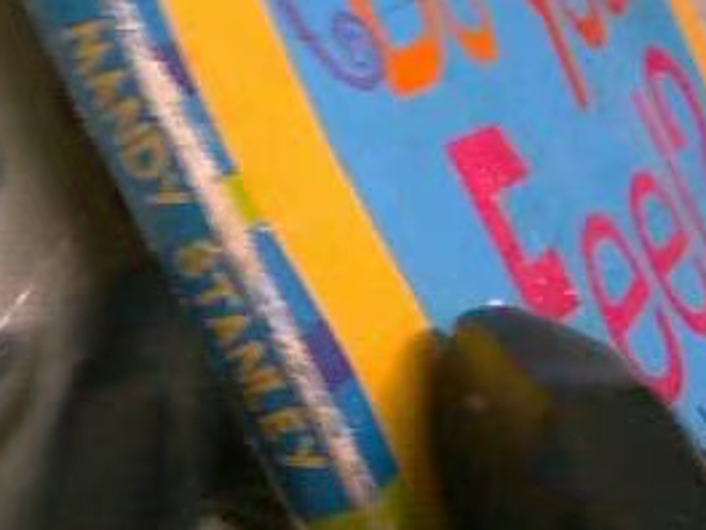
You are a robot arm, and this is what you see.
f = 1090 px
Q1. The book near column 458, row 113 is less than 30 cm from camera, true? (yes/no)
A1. yes

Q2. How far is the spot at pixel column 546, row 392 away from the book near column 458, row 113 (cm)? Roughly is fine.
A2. 6

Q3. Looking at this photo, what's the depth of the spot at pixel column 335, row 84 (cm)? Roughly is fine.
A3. 11

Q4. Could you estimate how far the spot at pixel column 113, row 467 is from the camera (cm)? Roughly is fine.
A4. 7

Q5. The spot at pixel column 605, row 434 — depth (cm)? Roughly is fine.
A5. 8

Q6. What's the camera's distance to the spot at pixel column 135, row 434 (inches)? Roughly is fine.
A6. 3

